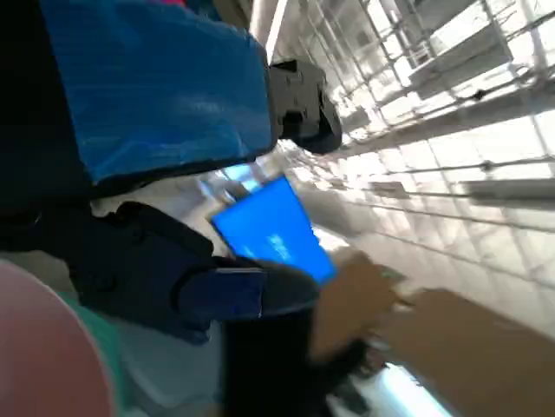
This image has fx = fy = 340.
Seen from the camera, which is farther off, point 514,26 or point 374,130?
(A) point 514,26
(B) point 374,130
(B) point 374,130
For this photo, is point 358,70 or point 65,401 closer to the camera?
(A) point 65,401
(B) point 358,70
(A) point 65,401
Based on this photo, what's the distance between point 514,26 and point 374,130?
(A) 4.72m
(B) 2.15m
(B) 2.15m
What distance is point 524,254 from the camera at?
(A) 2.03m
(B) 2.98m
(B) 2.98m
I want to know how far point 442,115 is from the camera.
(A) 22.62m
(B) 11.63m
(C) 3.07m
(D) 5.98m
(C) 3.07m
What distance separates point 427,56 from the camera?
(A) 5.27m
(B) 2.90m
(C) 9.59m
(D) 1.59m
(B) 2.90m
